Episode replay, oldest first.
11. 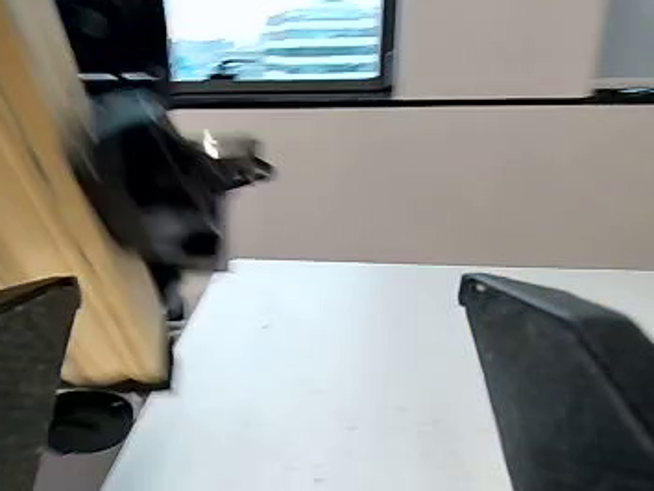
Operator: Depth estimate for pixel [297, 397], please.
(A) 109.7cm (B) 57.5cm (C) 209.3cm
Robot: B
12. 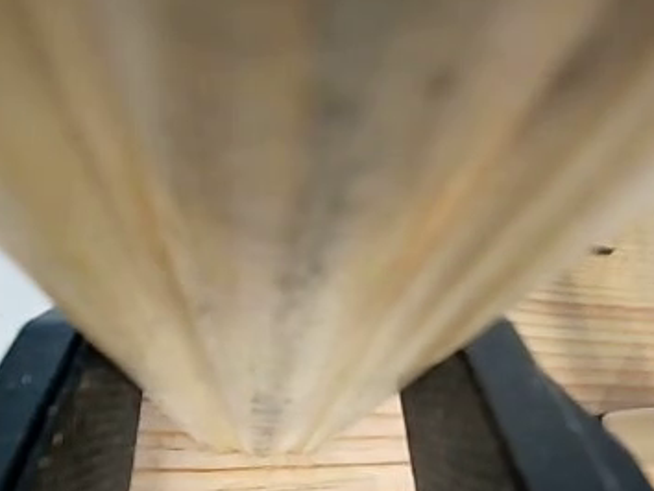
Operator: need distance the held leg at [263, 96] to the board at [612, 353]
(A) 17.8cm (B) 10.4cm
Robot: A
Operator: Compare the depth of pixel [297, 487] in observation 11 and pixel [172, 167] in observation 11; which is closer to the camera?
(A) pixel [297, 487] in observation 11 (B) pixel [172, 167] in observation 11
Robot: B
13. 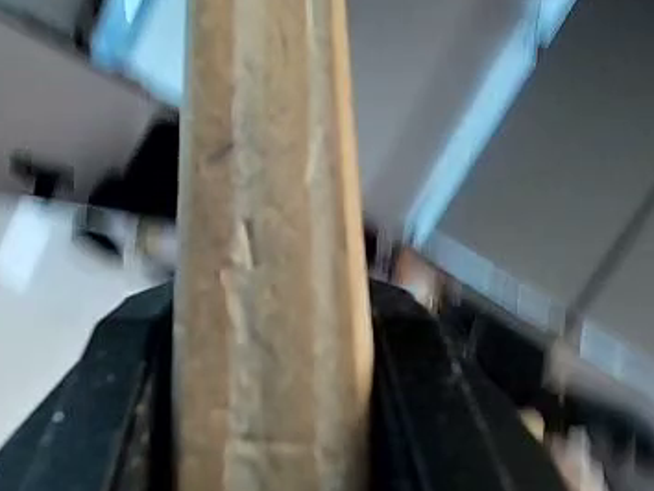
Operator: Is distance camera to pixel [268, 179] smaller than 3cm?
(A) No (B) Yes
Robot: A
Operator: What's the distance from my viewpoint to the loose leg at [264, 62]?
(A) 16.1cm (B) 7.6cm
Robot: B
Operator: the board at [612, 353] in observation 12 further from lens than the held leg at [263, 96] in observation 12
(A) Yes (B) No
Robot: A
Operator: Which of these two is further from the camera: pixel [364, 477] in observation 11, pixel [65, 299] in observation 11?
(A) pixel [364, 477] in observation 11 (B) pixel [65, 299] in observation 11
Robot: A
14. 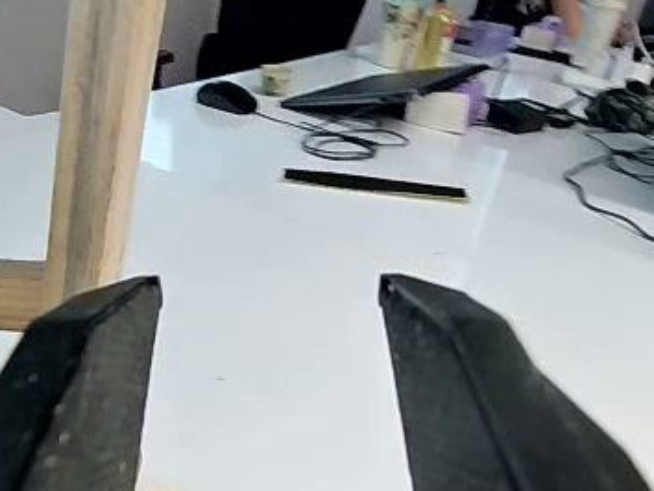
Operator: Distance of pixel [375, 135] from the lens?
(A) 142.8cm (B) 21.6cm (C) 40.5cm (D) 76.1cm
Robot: D
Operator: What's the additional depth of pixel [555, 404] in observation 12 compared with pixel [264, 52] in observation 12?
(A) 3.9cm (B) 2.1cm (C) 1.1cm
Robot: B
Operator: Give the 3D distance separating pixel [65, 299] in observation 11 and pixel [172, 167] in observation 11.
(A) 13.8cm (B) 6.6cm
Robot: B
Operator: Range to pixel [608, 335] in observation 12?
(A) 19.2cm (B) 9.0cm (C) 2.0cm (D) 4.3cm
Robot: A
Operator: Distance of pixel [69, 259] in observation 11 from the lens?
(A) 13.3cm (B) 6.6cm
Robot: A
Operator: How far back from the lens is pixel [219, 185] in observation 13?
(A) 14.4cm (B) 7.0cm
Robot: B
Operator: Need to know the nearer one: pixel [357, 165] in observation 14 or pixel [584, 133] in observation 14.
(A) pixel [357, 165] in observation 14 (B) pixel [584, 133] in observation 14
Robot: A
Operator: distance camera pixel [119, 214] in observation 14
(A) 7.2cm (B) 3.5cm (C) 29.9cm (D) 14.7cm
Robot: D
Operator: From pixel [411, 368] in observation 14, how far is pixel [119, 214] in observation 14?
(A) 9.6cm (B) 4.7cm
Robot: A
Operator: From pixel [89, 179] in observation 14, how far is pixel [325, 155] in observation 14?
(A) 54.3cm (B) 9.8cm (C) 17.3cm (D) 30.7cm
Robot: A
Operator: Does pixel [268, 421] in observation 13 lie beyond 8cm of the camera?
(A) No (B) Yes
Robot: A
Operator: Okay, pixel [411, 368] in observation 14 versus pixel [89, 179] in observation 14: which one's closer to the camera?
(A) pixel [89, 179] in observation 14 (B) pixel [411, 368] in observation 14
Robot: B
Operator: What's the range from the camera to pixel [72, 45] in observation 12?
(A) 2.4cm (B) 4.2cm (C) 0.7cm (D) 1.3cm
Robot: B
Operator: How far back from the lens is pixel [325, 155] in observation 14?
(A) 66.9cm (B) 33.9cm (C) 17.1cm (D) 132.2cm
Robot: A
